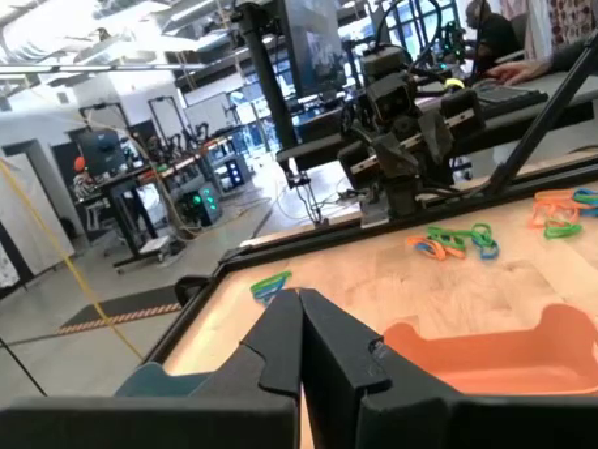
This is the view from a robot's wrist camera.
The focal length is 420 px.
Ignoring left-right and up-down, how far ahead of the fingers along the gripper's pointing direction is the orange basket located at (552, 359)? 18.5cm forward.
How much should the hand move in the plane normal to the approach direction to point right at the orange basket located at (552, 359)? Go 21.8cm to the right and 14.8cm down.
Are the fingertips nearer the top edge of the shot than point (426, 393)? Yes.
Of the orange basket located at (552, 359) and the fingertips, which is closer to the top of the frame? The fingertips are nearer the top of the frame than the orange basket located at (552, 359).
